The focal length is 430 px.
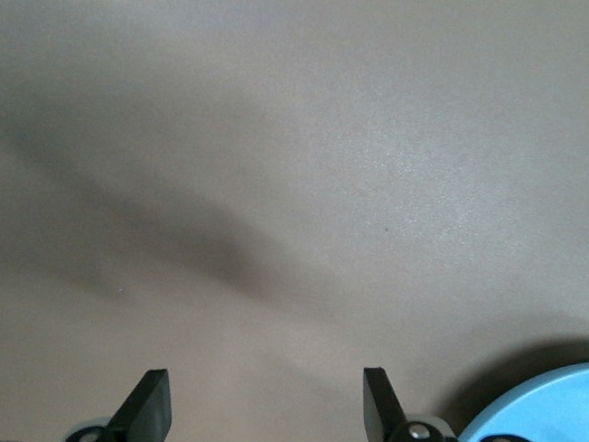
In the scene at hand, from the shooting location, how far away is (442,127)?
22.6 centimetres

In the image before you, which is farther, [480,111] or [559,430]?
[559,430]

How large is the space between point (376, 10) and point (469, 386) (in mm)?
215

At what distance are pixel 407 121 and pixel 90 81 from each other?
159 millimetres

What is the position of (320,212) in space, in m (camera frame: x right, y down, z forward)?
(0.014, -0.005, 0.230)

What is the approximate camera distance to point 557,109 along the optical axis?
0.749 ft

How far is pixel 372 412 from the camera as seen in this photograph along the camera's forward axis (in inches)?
5.25

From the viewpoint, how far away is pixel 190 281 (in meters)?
0.23

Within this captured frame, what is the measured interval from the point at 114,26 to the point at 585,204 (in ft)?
0.86

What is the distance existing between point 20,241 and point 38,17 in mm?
110

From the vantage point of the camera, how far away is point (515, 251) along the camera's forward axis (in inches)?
9.50

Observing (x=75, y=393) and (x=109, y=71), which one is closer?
(x=109, y=71)

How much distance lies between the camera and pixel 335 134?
0.732 ft

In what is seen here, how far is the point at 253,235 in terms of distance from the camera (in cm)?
23.0

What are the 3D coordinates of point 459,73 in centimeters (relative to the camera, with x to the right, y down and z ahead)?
(8.5, -7.6, 22.2)

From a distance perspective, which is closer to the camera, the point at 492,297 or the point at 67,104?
the point at 67,104

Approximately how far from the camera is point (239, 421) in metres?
0.25

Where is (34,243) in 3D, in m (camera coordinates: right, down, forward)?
(-0.135, 0.012, 0.223)

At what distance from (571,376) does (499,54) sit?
17.5 cm

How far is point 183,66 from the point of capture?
0.695 feet

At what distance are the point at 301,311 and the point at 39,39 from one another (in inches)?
7.42
